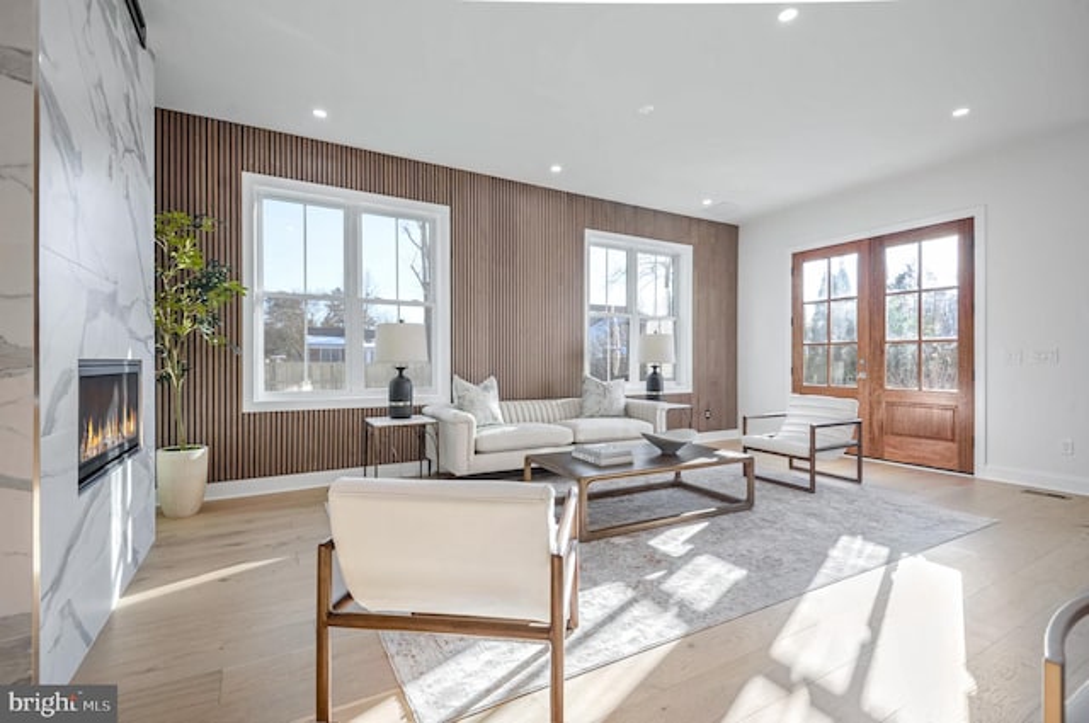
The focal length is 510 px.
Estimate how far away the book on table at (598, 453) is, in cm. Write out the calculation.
Edges: (573, 456), (632, 453)
Physical span ≈ 38.8 cm
Span in pixels = √((632 − 573)² + (456 − 453)²) = 59 px
Distance = focal length × physical span ÷ span in pixels = 510 × 38.8 ÷ 59 = 335.4 cm
